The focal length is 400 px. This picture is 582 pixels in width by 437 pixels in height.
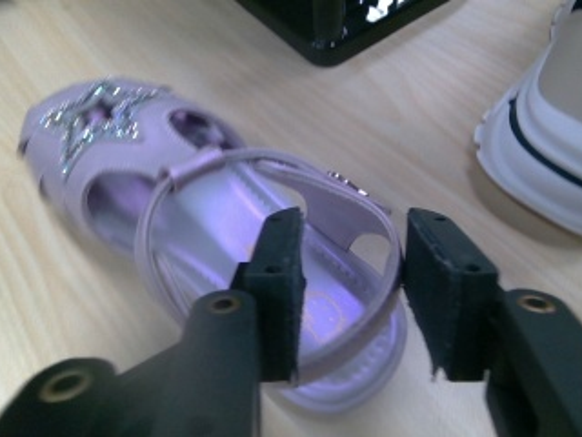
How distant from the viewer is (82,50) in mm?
239

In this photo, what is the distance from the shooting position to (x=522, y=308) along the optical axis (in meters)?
0.065

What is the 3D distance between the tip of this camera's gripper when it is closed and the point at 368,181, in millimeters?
79

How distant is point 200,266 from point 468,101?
164 mm

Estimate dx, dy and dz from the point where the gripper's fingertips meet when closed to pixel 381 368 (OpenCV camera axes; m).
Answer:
(0.014, 0.046, 0.024)

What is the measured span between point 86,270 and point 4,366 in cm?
4.3

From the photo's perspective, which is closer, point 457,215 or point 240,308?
point 240,308

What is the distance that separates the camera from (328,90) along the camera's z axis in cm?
21.2

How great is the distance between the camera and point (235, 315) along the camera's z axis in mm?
66

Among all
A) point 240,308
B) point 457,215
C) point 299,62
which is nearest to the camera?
point 240,308

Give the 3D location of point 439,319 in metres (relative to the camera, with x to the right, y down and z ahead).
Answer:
(0.030, 0.021, 0.078)

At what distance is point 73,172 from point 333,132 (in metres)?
0.115

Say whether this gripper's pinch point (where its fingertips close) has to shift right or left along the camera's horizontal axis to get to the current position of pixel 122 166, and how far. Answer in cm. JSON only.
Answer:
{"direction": "left", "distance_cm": 7.5}

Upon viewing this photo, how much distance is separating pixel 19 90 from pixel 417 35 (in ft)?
0.747

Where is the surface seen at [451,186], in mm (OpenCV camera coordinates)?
(76, -15, 180)

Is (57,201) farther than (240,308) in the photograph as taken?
Yes

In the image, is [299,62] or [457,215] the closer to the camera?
[457,215]

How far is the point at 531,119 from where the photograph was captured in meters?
0.150

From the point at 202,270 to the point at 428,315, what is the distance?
7.5 cm

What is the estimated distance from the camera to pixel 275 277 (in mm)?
73

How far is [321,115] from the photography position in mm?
204

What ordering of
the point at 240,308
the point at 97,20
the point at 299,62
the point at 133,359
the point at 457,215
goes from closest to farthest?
the point at 240,308 < the point at 133,359 < the point at 457,215 < the point at 299,62 < the point at 97,20

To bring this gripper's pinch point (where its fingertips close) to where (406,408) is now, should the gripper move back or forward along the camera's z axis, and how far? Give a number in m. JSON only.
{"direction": "forward", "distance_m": 0.026}

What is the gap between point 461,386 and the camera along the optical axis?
0.139 metres

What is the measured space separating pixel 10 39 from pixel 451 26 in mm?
266

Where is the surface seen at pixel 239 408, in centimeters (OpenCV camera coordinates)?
(-0.6, 2.3, 4.9)

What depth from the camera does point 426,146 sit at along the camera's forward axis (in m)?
0.191
